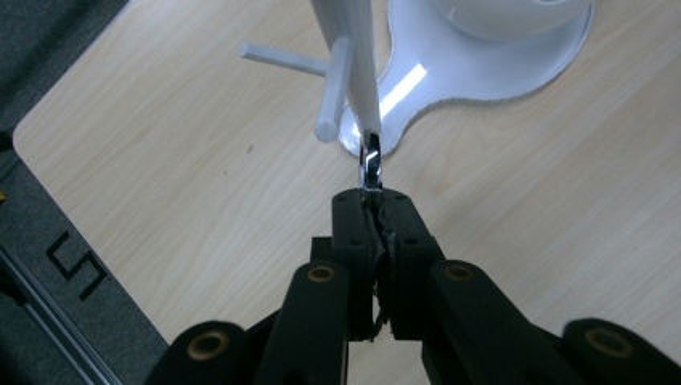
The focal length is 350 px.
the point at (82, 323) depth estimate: 40.7 in
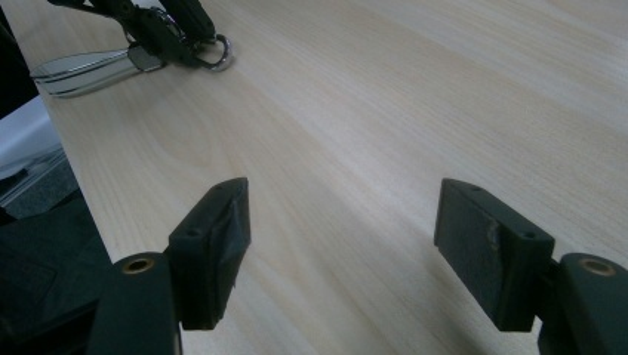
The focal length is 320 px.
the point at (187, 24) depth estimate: 7.4 in
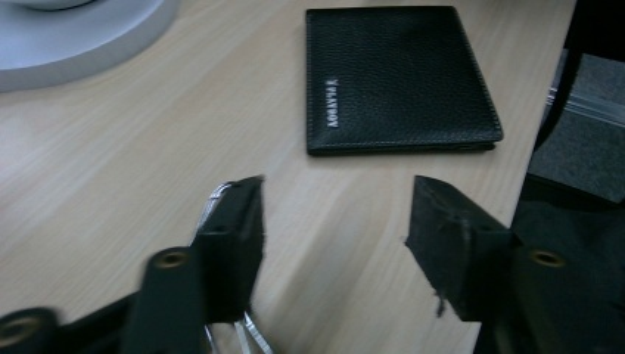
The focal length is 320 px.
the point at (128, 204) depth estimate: 6.1 in
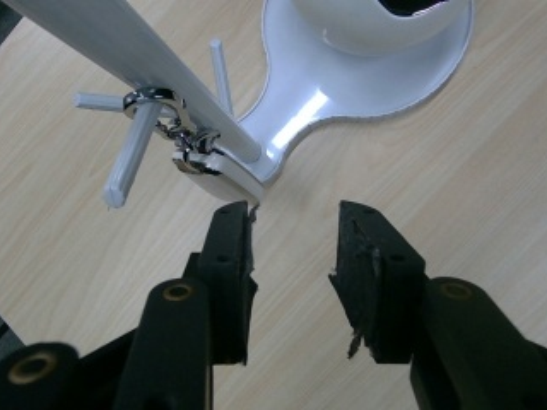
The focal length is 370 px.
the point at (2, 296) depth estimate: 14.0 in
